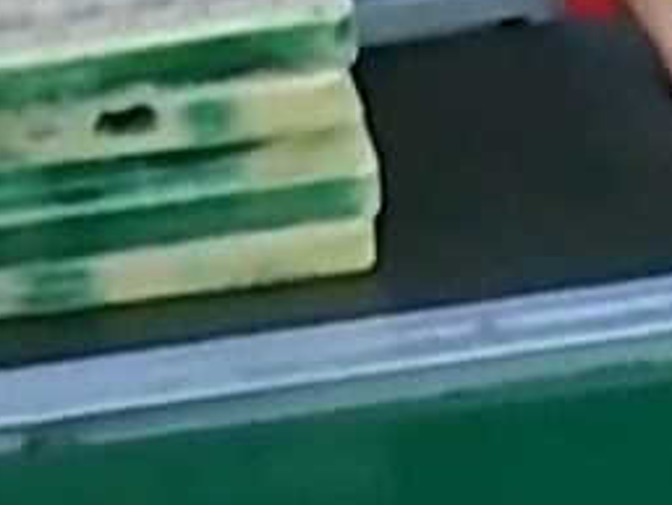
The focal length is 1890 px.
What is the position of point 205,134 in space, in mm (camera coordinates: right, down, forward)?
(-58, -52, 833)

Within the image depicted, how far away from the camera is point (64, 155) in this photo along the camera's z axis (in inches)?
32.32

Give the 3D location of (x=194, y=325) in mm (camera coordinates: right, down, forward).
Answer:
(-65, 34, 867)

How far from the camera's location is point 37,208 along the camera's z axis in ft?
2.78

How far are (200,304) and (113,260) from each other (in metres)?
0.05

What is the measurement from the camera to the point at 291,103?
84.1cm

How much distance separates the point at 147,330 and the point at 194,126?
0.10m

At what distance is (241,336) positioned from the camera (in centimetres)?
86.1

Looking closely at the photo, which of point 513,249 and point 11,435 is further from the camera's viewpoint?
point 513,249

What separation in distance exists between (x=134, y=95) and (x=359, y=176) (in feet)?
0.37

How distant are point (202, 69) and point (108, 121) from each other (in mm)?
47

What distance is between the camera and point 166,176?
855 millimetres

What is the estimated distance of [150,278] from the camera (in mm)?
877

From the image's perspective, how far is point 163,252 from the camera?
2.870ft

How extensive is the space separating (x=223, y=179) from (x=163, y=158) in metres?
0.03

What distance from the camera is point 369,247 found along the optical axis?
869 millimetres

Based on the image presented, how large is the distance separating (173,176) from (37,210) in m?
0.06

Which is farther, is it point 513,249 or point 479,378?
point 513,249

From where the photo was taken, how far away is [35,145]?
81.8 cm

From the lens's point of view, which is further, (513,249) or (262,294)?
(513,249)

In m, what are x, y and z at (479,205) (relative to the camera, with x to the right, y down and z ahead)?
(0.076, -0.025, 1.011)
